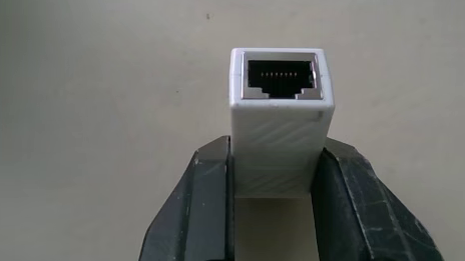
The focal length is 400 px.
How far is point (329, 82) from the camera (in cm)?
8.0
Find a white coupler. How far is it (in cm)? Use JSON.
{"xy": [279, 112], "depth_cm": 7.7}
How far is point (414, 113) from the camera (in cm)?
11.6
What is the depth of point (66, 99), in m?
0.112
